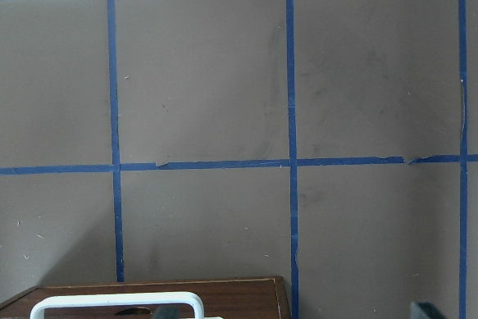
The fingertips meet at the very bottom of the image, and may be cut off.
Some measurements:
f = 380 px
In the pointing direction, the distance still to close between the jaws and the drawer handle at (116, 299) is 20 cm.
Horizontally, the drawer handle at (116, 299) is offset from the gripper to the left.
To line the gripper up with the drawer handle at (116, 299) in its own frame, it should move 16 cm to the left and 8 cm down.
